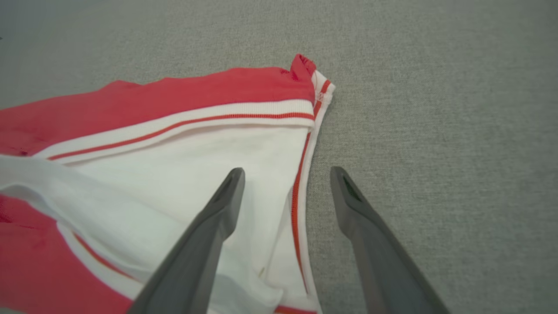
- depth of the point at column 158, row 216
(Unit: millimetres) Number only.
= 113
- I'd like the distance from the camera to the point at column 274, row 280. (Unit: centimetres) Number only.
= 10.2
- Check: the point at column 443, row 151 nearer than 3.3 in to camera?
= no
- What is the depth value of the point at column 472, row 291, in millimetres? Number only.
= 92
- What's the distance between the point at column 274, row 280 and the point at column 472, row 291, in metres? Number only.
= 0.090
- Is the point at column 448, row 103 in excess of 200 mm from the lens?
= no
